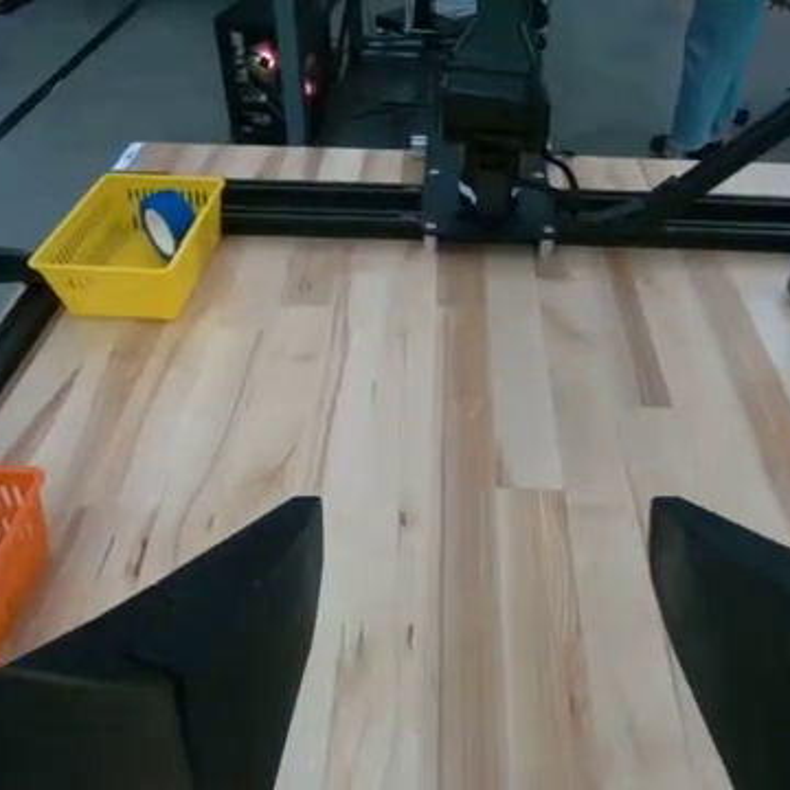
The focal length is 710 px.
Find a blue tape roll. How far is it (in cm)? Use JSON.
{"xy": [170, 220], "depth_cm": 60.0}
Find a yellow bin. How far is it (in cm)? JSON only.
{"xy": [130, 244], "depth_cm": 64.8}
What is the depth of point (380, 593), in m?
0.403
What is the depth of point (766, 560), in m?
0.082
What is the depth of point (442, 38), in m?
2.911
